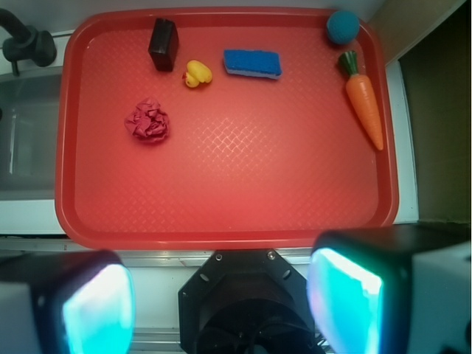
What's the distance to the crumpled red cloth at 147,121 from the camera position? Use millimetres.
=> Around 257mm
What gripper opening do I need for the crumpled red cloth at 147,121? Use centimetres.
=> Around 4.7cm
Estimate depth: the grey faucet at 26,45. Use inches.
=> Around 10.9in
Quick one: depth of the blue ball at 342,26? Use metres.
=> Around 0.285m
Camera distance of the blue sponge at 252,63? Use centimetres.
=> Around 28.8cm
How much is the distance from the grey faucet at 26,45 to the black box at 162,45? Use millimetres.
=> Around 182mm
